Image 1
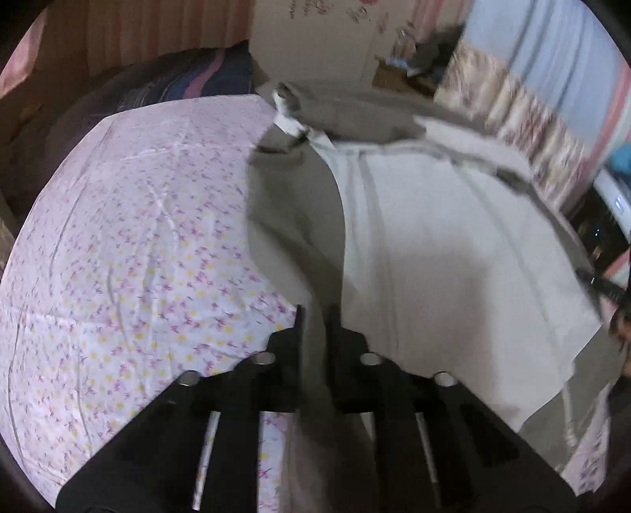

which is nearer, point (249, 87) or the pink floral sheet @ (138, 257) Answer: The pink floral sheet @ (138, 257)
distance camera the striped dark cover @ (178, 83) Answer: 87.2 cm
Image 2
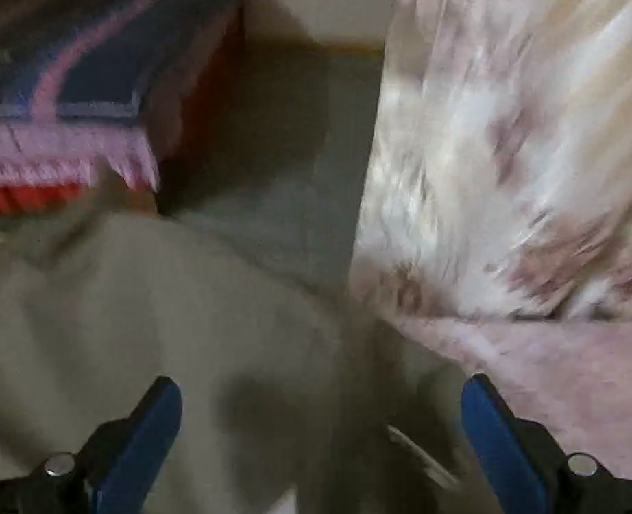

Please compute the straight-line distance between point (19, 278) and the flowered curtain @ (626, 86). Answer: 26.4 cm
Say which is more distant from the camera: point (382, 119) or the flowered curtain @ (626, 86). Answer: Point (382, 119)
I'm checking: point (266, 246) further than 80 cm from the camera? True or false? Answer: True
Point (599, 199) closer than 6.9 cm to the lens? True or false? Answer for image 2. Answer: False
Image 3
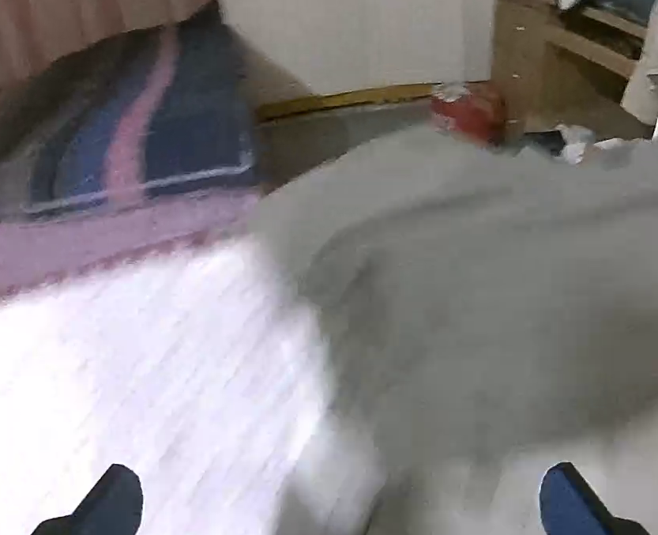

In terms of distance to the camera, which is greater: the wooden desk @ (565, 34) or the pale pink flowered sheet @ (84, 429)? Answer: The wooden desk
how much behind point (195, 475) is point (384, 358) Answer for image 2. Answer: 2.7 cm
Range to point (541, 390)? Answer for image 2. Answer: 17.2 cm
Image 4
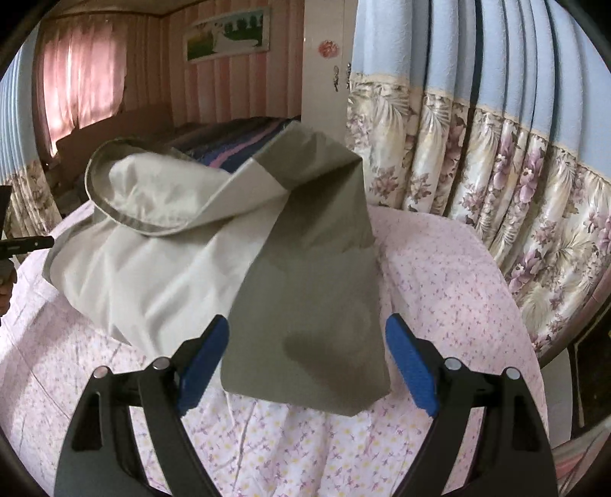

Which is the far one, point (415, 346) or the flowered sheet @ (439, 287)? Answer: The flowered sheet @ (439, 287)
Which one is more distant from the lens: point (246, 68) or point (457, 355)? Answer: Point (246, 68)
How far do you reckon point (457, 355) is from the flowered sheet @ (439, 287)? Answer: 9.6 cm
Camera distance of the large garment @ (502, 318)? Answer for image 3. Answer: 20.0 cm
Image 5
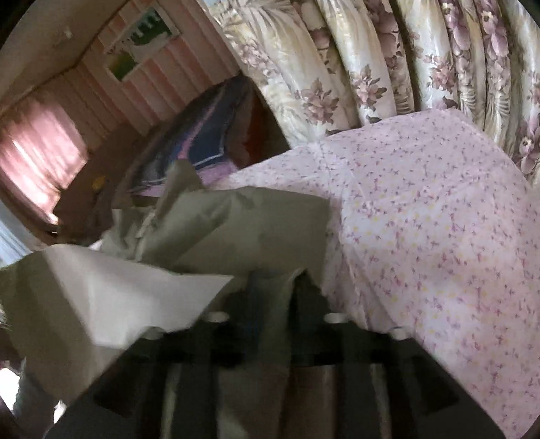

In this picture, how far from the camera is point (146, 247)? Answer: 25.5 cm
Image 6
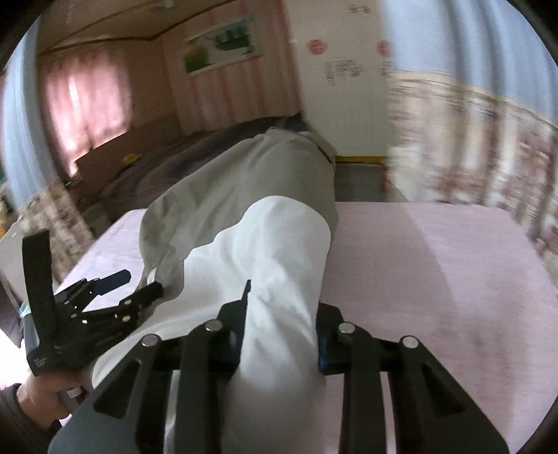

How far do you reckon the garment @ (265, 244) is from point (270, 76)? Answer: 310.5 cm
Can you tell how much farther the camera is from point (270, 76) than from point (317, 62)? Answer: 66.1 cm
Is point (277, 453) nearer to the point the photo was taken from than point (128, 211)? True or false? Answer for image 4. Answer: True
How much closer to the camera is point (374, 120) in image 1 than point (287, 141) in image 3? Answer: 188.3 cm
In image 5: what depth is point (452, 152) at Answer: 15.8 cm
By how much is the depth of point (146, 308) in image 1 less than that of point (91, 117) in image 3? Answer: 109.5 cm
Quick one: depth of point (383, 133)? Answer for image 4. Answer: 34.2 cm
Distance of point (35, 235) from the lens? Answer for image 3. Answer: 99.6 cm
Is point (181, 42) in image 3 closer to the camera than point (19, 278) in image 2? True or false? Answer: False
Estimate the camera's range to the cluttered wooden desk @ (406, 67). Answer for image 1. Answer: 125.8 cm
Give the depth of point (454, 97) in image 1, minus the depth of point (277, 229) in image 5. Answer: 26.7 cm
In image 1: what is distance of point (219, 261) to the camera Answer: 15.2 cm
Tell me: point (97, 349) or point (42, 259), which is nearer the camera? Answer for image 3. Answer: Point (97, 349)
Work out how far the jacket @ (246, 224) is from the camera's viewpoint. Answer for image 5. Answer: 19.8 cm
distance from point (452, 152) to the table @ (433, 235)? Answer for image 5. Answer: 10.7 cm
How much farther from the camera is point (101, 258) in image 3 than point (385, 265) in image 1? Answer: 92.2 cm
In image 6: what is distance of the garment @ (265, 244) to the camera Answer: 12.3 cm
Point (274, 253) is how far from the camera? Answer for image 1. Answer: 13.9 cm
